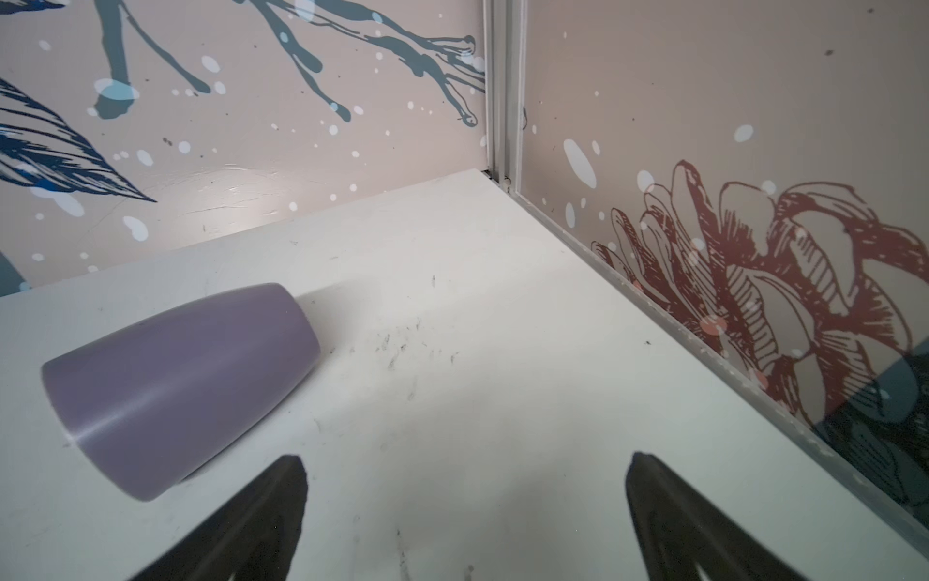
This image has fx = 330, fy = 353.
**Question:** Is the purple cup located at [180, 383] less than 7 centimetres from the gripper's fingertips? True or false?
**Answer:** False.

